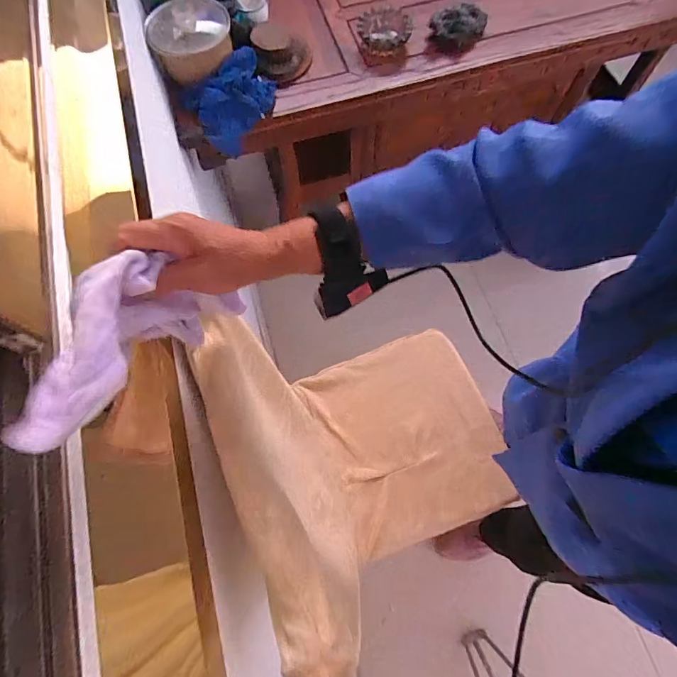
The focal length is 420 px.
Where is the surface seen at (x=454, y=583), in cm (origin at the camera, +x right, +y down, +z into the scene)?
(32.2, 68.0, 116.0)

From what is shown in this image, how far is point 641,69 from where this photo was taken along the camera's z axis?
1.16 m

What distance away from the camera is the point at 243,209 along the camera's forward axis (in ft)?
5.22

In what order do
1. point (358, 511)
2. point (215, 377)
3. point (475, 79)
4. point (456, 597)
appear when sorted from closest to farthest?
point (215, 377) < point (358, 511) < point (475, 79) < point (456, 597)

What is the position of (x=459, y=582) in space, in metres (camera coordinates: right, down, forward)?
(0.336, 0.679, 1.162)

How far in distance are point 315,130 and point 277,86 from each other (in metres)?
0.11

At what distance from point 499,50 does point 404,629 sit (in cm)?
137.8

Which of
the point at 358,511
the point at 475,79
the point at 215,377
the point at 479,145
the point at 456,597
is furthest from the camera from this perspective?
the point at 456,597

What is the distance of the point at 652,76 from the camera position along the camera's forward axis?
3.944ft

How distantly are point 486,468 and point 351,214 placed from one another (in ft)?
2.29

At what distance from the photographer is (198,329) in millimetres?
378

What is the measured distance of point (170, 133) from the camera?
821mm

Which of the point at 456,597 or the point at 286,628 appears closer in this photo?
the point at 286,628

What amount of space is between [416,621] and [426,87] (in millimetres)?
1280

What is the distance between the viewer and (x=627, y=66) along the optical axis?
3.809 ft

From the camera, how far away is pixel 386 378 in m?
0.95

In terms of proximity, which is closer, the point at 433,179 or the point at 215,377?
the point at 433,179

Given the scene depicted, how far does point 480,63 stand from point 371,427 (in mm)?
812

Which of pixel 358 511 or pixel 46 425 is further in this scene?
pixel 358 511

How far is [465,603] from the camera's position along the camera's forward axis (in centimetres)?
112.5

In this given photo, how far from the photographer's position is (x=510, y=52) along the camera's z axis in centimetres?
89.1

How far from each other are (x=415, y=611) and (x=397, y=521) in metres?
0.44

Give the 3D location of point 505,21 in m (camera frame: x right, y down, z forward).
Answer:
(0.367, -0.696, 0.918)
